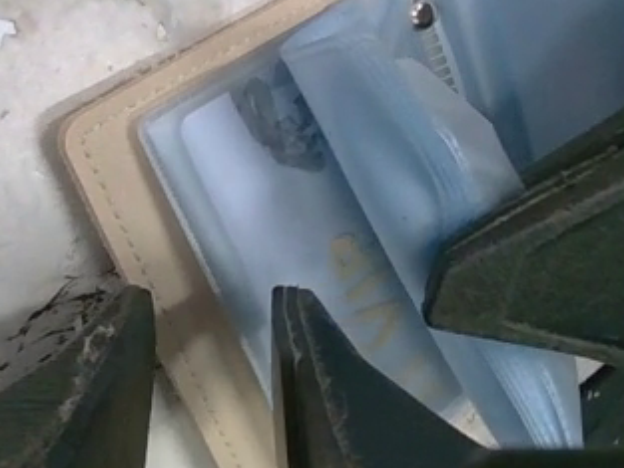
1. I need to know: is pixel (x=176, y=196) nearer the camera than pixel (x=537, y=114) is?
yes
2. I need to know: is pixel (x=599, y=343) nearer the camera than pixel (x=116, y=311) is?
no
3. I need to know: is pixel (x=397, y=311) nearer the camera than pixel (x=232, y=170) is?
no
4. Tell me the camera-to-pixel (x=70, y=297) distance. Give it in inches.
5.9
